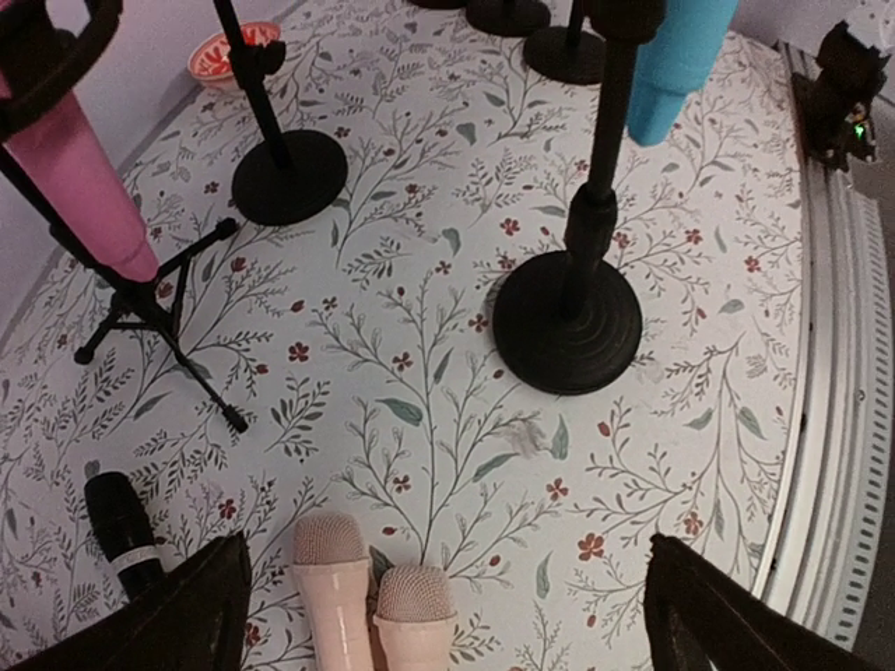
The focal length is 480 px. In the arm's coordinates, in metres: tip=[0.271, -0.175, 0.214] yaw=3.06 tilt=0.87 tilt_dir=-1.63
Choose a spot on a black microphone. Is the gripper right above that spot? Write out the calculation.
Black microphone: pixel (119, 520)
Where the gripper would land: (452, 545)
Offset right in the image ≈ -0.224 m
Offset up in the image ≈ -0.004 m
Image right, in the arm's axes = (cos(yaw), sin(yaw)) = (cos(3.06), sin(3.06)) = (-0.997, 0.082)
Image up, in the arm's axes = (-sin(yaw), cos(yaw)) = (-0.082, -0.997)
Move = offset right * image right + offset up * image up = -0.224 * (-0.997, 0.082) + (-0.004) * (-0.082, -0.997) = (0.224, -0.014) m
Goal = tip + move = (0.271, -0.175) + (0.224, -0.014) = (0.495, -0.189) m
Length of the move = sqrt(0.224^2 + (-0.014)^2) = 0.224 m
Lined up (within 0.02 m)? 0.224 >= 0.02, so no
